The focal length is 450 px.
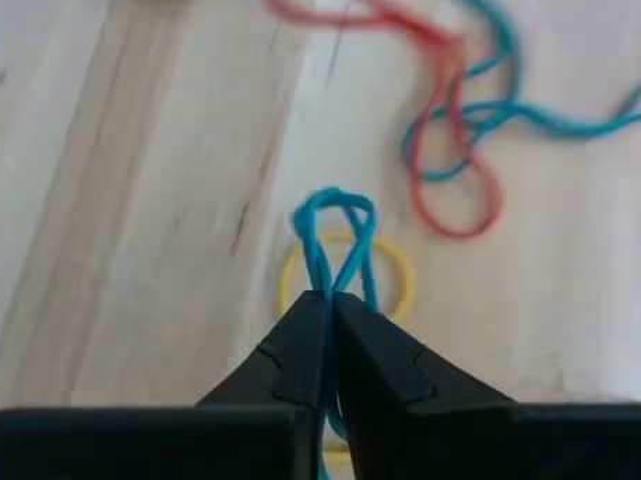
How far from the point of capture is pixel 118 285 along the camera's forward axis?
0.456 ft

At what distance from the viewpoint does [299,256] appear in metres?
0.151

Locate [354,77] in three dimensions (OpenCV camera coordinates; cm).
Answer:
(1.2, -6.0, 16.9)

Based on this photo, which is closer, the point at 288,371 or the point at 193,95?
the point at 288,371

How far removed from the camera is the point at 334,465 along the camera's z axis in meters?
0.139

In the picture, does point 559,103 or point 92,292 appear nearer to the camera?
point 92,292

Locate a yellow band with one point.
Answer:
(393, 274)

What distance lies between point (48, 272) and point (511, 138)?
16.7cm

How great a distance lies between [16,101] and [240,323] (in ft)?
0.348

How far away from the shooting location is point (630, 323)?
6.53 inches

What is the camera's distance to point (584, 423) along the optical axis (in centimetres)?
3.7

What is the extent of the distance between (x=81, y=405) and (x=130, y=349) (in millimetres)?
21

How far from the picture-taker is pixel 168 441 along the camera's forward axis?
0.112 ft

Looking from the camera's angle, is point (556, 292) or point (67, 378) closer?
point (67, 378)

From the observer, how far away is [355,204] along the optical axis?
15.8cm

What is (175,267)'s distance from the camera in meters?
0.143

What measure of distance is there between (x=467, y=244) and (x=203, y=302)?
92 millimetres

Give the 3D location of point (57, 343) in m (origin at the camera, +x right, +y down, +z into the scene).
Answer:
(-0.079, 0.031, 0.132)

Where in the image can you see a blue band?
[333, 226]
